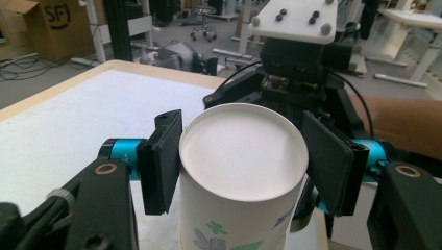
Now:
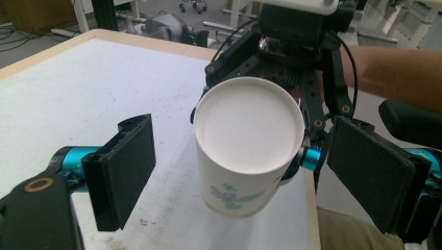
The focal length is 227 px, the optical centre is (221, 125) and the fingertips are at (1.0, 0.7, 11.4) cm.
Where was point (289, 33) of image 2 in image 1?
[289, 67]
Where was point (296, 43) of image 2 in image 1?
[298, 80]
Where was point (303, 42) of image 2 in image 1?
[305, 78]
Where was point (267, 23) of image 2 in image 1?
[268, 58]
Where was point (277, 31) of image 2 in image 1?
[278, 66]
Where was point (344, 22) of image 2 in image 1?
[344, 57]
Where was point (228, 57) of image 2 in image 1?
[228, 90]
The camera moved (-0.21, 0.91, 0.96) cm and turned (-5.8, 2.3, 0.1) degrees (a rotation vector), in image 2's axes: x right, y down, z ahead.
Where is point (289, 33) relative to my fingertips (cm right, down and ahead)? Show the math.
In image 1: (289, 67)
Lens distortion: small
With the camera's turn undone = (289, 67) rotated by (5.8, -2.3, -0.1) degrees = (281, 42)
Parallax in y = 42 − 33 = 9 px, too small to triangulate
Estimated depth ≈ 15.8 cm
Right of the camera = (x − centre x) × depth / focal length = (289 − 221) × 15.8 / 227 = 4.7 cm
Down from the camera = (y − centre y) × depth / focal length = (33 − 125) × 15.8 / 227 = -6.4 cm
Offset = (right, down, depth) − fingertips = (4.7, -6.4, 15.8) − (1.0, 0.7, 11.4) = (3.7, -7.1, 4.4) cm
Would closing now pinch that exact spot? no
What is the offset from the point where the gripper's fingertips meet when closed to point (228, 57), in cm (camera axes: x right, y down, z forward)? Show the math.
In image 1: (228, 90)
Lens distortion: small
With the camera's turn undone = (228, 90) rotated by (5.8, -2.3, -0.1) degrees = (219, 66)
Parallax in x = 219 − 228 = -9 px, too small to triangulate
Estimated depth ≈ 18.8 cm
Right of the camera = (x − centre x) × depth / focal length = (228 − 221) × 18.8 / 227 = 0.6 cm
Down from the camera = (y − centre y) × depth / focal length = (57 − 125) × 18.8 / 227 = -5.6 cm
Offset = (right, down, depth) − fingertips = (0.6, -5.6, 18.8) − (1.0, 0.7, 11.4) = (-0.4, -6.3, 7.4) cm
Would closing now pinch that exact spot? no
